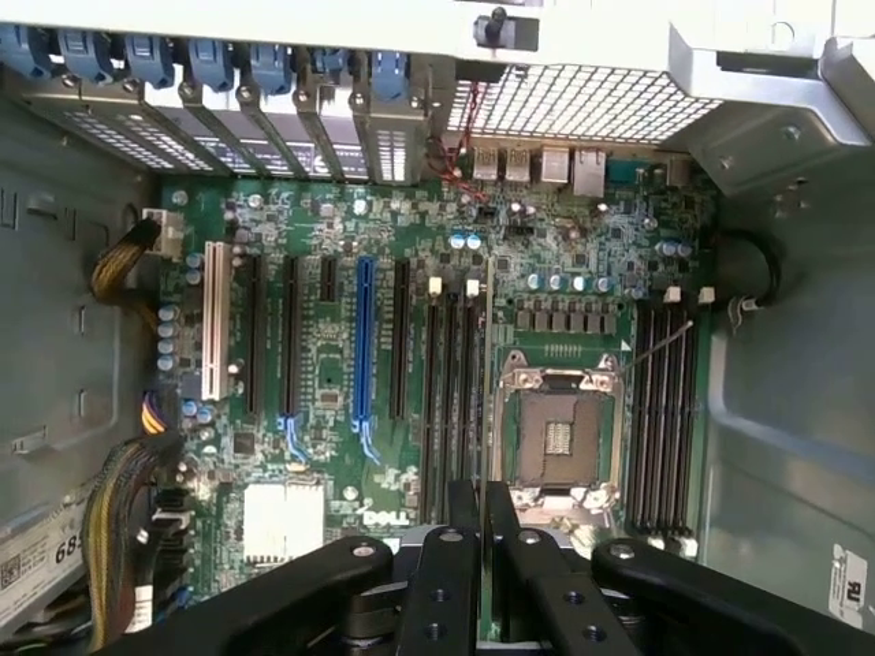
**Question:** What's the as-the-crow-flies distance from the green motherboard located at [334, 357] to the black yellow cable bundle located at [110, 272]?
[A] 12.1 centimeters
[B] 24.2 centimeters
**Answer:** A

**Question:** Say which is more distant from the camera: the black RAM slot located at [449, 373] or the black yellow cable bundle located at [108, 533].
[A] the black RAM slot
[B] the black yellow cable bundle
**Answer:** A

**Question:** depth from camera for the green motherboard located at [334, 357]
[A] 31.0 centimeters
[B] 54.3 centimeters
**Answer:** A

